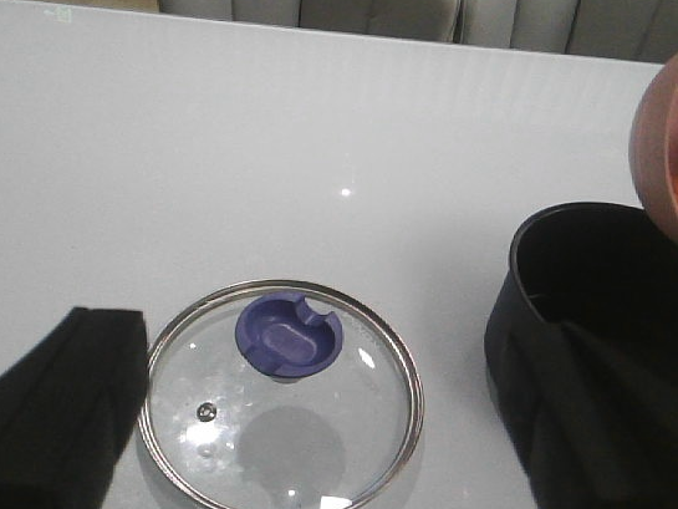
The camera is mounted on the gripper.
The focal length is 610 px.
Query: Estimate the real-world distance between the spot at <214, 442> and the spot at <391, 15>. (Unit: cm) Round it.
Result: 86 centimetres.
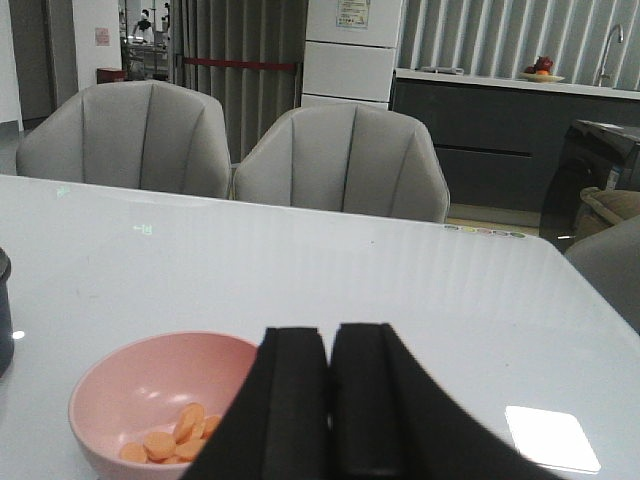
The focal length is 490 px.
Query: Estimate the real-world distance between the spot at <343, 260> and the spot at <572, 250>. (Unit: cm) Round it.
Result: 38 centimetres.
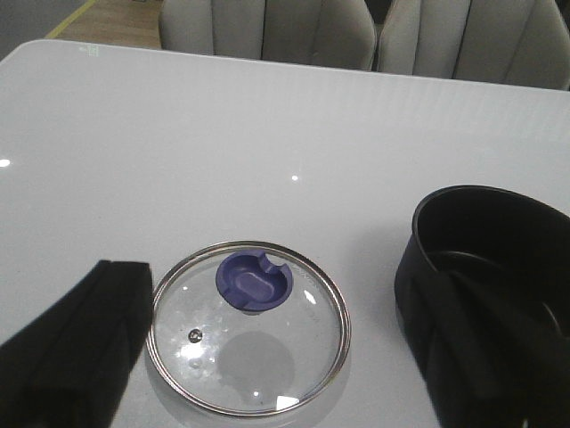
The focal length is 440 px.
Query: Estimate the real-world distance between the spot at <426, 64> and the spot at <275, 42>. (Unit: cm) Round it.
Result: 39 centimetres.
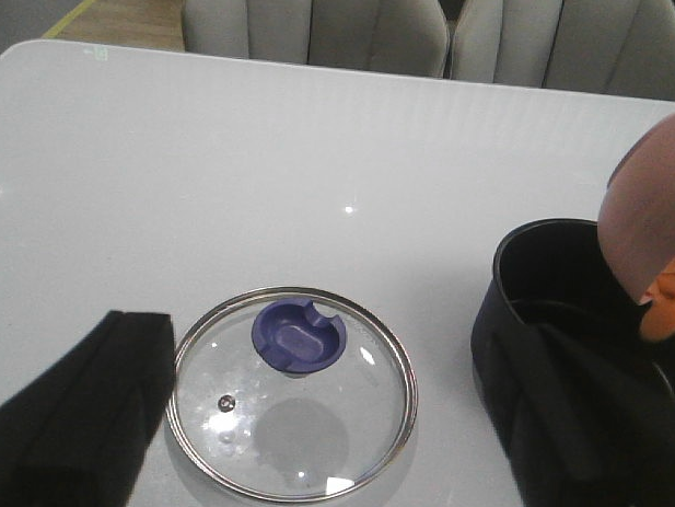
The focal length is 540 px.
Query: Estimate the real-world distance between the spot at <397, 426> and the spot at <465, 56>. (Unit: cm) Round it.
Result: 83 centimetres.
